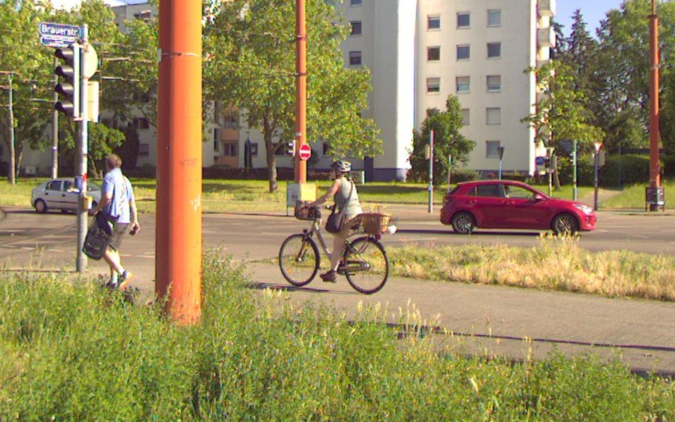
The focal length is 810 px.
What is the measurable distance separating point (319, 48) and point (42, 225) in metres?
42.8

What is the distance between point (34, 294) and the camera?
7.48m

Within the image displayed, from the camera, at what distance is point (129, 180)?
10533mm

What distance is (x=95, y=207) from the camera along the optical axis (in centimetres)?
1016

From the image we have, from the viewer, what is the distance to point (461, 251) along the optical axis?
13.0m

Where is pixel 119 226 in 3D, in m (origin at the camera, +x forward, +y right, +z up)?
(10.38, -2.88, -0.20)

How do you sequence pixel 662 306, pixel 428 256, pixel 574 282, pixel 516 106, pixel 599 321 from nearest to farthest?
pixel 599 321, pixel 662 306, pixel 574 282, pixel 428 256, pixel 516 106

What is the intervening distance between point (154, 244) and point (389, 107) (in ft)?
213

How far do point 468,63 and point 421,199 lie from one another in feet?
172

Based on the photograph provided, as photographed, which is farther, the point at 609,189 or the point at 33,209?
the point at 609,189

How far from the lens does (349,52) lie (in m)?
77.3

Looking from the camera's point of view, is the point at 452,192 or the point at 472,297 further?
the point at 452,192

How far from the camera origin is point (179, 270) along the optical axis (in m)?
7.47

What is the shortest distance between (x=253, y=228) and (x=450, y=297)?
40.3 feet

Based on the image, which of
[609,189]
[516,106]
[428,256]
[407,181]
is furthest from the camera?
[516,106]

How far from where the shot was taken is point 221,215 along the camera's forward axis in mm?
27795

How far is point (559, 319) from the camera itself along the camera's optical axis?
8.66m

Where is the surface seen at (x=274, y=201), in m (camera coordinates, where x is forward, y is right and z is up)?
(35.47, -2.85, 0.41)

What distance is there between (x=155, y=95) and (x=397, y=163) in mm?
64845

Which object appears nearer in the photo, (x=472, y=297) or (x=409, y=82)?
(x=472, y=297)

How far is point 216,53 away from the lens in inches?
2103

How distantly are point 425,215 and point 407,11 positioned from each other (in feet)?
174

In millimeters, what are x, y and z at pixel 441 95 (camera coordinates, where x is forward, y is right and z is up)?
(74301, 9091, 10044)
